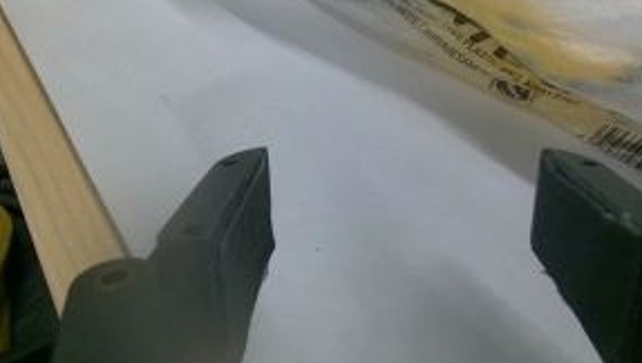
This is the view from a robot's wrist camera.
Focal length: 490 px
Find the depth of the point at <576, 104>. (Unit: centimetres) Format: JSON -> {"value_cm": 14.3}
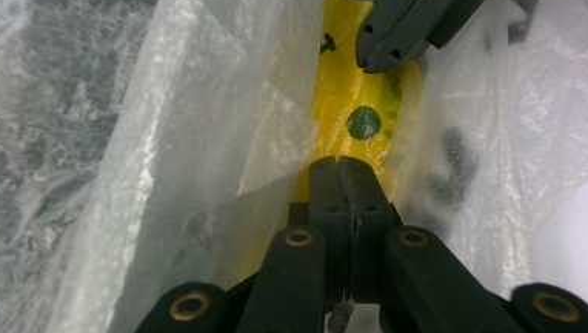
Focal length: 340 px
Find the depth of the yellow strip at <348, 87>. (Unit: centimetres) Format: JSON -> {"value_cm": 13.0}
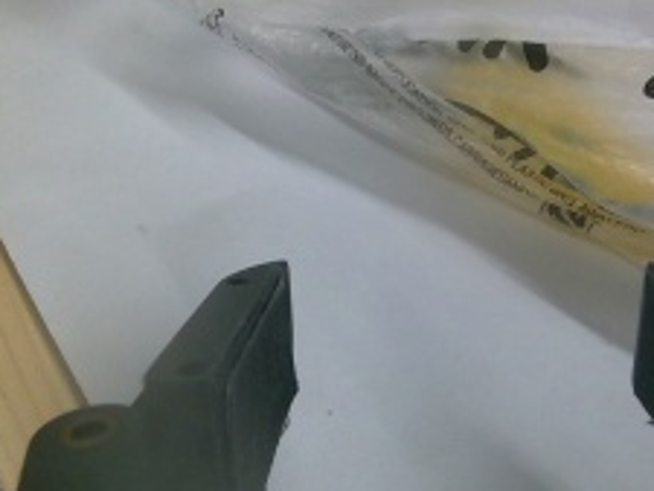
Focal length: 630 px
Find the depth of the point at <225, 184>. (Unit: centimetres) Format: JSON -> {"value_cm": 22.3}
